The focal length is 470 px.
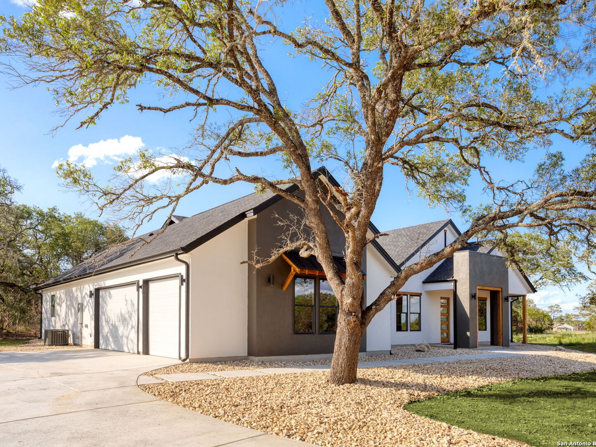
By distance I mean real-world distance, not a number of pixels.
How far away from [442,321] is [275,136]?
48.7ft

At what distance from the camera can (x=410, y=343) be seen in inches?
815

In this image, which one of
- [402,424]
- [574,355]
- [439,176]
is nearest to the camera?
[402,424]

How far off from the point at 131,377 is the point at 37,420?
356cm

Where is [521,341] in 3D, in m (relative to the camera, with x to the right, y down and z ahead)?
(12.72, 6.71, 26.36)

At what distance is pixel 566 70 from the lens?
8.27m

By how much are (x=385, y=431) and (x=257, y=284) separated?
7685mm

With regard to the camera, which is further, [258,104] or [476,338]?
[476,338]

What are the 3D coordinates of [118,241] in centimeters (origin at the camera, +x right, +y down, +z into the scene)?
(-395, 39, 1046)

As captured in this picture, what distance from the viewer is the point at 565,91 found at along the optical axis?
881 centimetres

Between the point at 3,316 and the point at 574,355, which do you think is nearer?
the point at 574,355

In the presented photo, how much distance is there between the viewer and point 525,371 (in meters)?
12.5

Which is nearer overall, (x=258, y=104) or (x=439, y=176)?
(x=258, y=104)

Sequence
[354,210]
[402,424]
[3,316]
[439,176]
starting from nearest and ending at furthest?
[402,424] → [354,210] → [439,176] → [3,316]

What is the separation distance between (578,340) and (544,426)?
2278 cm

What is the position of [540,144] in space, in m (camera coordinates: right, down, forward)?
(5.19, -1.69, 9.90)

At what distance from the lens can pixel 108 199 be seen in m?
9.38

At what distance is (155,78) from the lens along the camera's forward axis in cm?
958

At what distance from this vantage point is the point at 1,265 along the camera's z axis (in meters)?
24.5

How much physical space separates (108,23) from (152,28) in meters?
1.15

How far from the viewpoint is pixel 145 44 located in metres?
9.42

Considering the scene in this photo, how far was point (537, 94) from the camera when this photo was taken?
947 cm

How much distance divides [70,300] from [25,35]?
1606 cm
